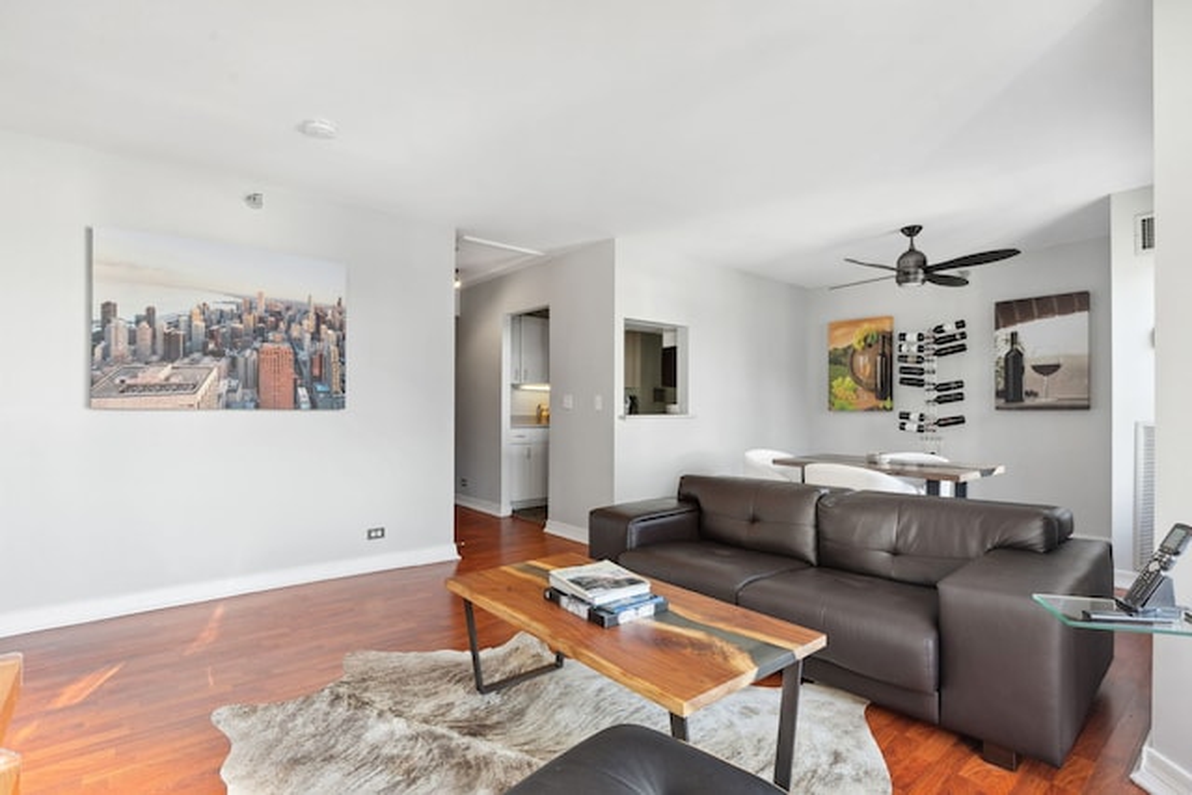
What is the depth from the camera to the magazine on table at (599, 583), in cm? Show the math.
Edge pixels: (548, 576), (650, 592)
Physical span parallel to the image plane: about 35.4 cm
Span in the image = sqrt((650 - 548)^2 + (592 - 576)^2) = 103 px
Focal length: about 610 px
Distance = focal length * physical span / span in the image = 610 * 35.4 / 103 = 209.7 cm
